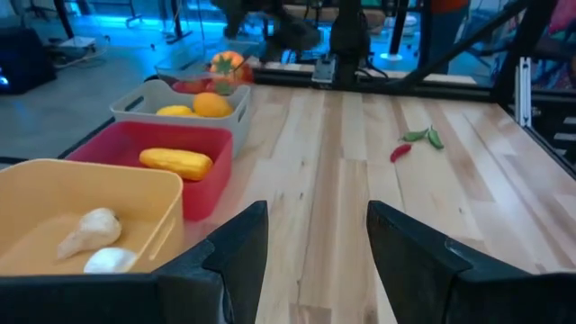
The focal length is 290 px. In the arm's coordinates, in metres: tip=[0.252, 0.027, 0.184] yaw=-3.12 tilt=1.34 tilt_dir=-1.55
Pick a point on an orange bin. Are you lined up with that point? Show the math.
Orange bin: at (52, 189)
Where the gripper would land if lowered straight down: below the image
Offset right in the image ≈ -0.283 m
Offset up in the image ≈ 0.182 m
Image right, in the arm's axes = (cos(yaw), sin(yaw)) = (cos(-3.12), sin(-3.12)) = (-1.000, -0.022)
Image up, in the arm's axes = (-sin(yaw), cos(yaw)) = (0.022, -1.000)
Move = offset right · image right + offset up · image up = -0.283 · (-1.000, -0.022) + 0.182 · (0.022, -1.000) = (0.287, -0.176) m
Target = tip + move = (0.252, 0.027) + (0.287, -0.176) = (0.539, -0.149) m
Distance to move = √(0.287² + (-0.176)²) = 0.337 m
Lined up (within 0.02 m)? 0.337 ≥ 0.02, so no
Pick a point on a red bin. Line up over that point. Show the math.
Red bin: at (114, 148)
Where the gripper would land if lowered straight down: below the image
Offset right in the image ≈ -0.268 m
Offset up in the image ≈ 0.290 m
Image right, in the arm's axes = (cos(yaw), sin(yaw)) = (cos(-3.12), sin(-3.12)) = (-1.000, -0.022)
Image up, in the arm's axes = (-sin(yaw), cos(yaw)) = (0.022, -1.000)
Move = offset right · image right + offset up · image up = -0.268 · (-1.000, -0.022) + 0.290 · (0.022, -1.000) = (0.274, -0.284) m
Target = tip + move = (0.252, 0.027) + (0.274, -0.284) = (0.526, -0.257) m
Distance to move = √(0.274² + (-0.284)²) = 0.395 m
Lined up before the move (within 0.02 m)? 0.395 ≥ 0.02, so no
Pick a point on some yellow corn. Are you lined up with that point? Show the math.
Yellow corn: at (189, 163)
Where the gripper would land if lowered straight down: below the image
Offset right in the image ≈ -0.146 m
Offset up in the image ≈ 0.254 m
Image right, in the arm's axes = (cos(yaw), sin(yaw)) = (cos(-3.12), sin(-3.12)) = (-1.000, -0.022)
Image up, in the arm's axes = (-sin(yaw), cos(yaw)) = (0.022, -1.000)
Move = offset right · image right + offset up · image up = -0.146 · (-1.000, -0.022) + 0.254 · (0.022, -1.000) = (0.152, -0.251) m
Target = tip + move = (0.252, 0.027) + (0.152, -0.251) = (0.404, -0.224) m
Distance to move = √(0.152² + (-0.251)²) = 0.293 m
Lined up (within 0.02 m)? 0.293 ≥ 0.02, so no
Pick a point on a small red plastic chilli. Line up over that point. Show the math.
Small red plastic chilli: at (405, 148)
Where the gripper would land if lowered straight down: below the image
Offset right in the image ≈ 0.189 m
Offset up in the image ≈ 0.352 m
Image right, in the arm's axes = (cos(yaw), sin(yaw)) = (cos(-3.12), sin(-3.12)) = (-1.000, -0.022)
Image up, in the arm's axes = (-sin(yaw), cos(yaw)) = (0.022, -1.000)
Move = offset right · image right + offset up · image up = 0.189 · (-1.000, -0.022) + 0.352 · (0.022, -1.000) = (-0.181, -0.356) m
Target = tip + move = (0.252, 0.027) + (-0.181, -0.356) = (0.071, -0.329) m
Distance to move = √((-0.181)² + (-0.356)²) = 0.399 m
Lined up before the move (within 0.02 m)? 0.399 ≥ 0.02, so no
